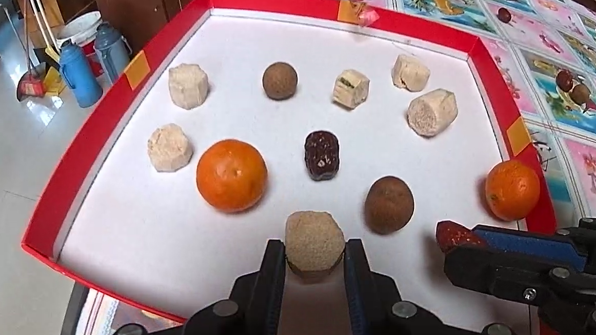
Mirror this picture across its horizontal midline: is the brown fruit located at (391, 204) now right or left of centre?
right
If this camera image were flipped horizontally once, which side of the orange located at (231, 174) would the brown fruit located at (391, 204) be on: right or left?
left
